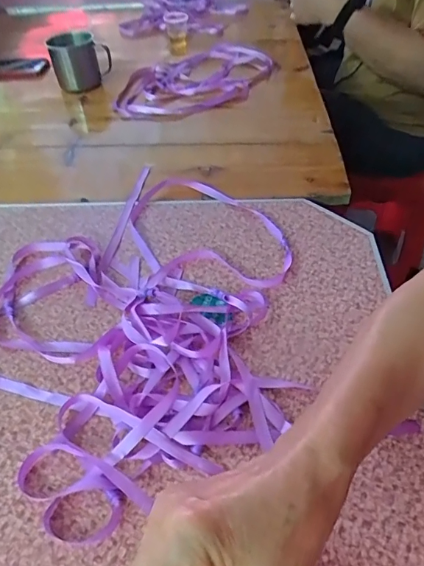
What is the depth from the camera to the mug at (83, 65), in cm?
79.5
